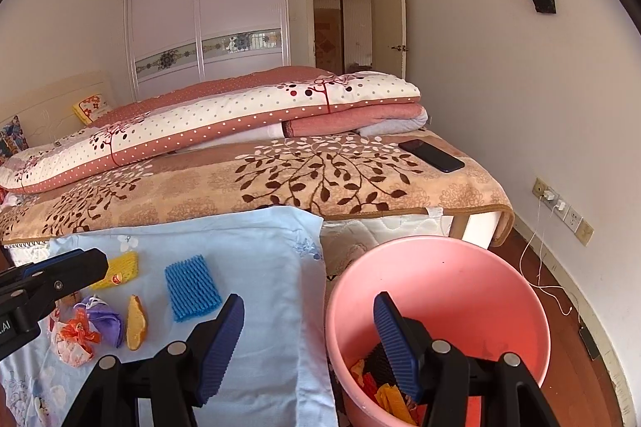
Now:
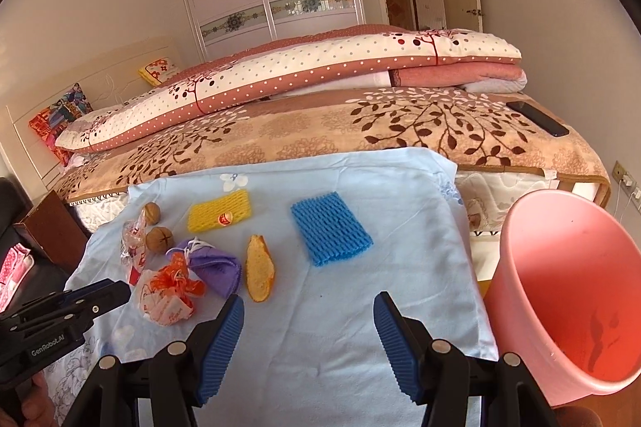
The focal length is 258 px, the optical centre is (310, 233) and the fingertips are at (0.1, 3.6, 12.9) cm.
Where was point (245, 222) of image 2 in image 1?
[131, 282]
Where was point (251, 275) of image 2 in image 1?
[130, 328]
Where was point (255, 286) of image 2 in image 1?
[132, 337]
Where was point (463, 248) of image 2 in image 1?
[300, 305]
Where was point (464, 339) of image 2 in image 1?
[284, 387]
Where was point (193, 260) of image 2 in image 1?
[90, 314]
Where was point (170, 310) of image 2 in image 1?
[75, 355]
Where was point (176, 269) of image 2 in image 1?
[77, 322]
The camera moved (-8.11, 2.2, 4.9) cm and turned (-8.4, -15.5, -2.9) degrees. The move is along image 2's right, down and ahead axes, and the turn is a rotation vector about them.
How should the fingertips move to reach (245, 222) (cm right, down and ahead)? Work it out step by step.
Match in image 1: (131, 282)
Lens distortion: too large to triangulate
Depth by eye: about 28.9 cm
Right of the camera: about -7.5 cm
Down from the camera: about -1.2 cm
From the fingertips = (right, down, depth) - fingertips = (-7.5, -1.2, 28.9) - (0.1, 3.6, 12.9) = (-7.6, -4.8, 16.0) cm
Between the fingers? no
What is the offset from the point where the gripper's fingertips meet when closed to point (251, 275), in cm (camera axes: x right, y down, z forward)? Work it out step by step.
Match in image 1: (130, 328)
Lens distortion: too large to triangulate
Depth by eye: about 21.9 cm
Right of the camera: about -5.1 cm
Down from the camera: about 3.7 cm
From the fingertips = (right, down, depth) - fingertips = (-5.1, 3.7, 21.9) - (0.1, 3.6, 12.9) = (-5.2, 0.1, 9.0) cm
Between the fingers? no
